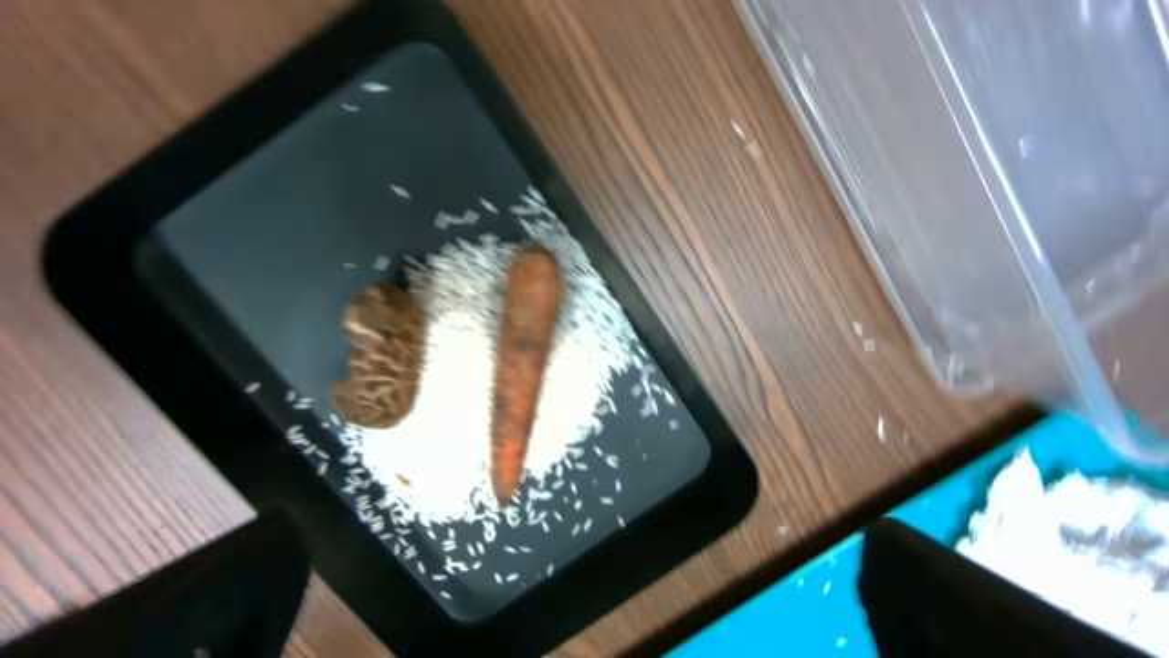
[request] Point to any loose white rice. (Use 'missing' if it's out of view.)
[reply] (x=576, y=395)
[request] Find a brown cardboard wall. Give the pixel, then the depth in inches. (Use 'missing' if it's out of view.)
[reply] missing
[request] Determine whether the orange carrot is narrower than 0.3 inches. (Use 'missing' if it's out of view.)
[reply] nope
